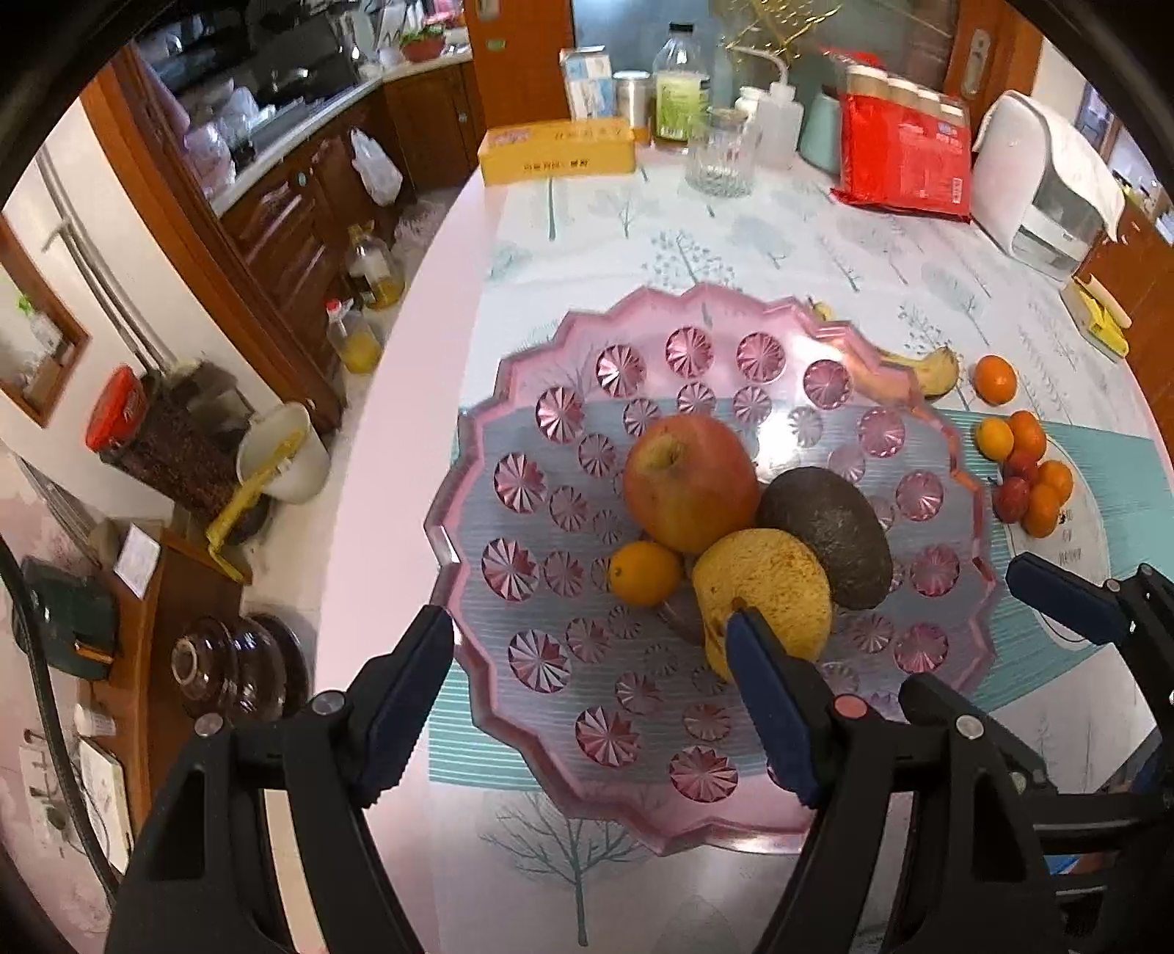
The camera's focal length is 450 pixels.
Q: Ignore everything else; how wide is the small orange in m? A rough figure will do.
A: Around 0.03m, I'd say.
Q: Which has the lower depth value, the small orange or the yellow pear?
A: The nearer one is the yellow pear.
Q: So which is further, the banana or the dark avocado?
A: The farther one is the banana.
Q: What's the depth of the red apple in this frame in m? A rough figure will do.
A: Somewhere near 0.19m.
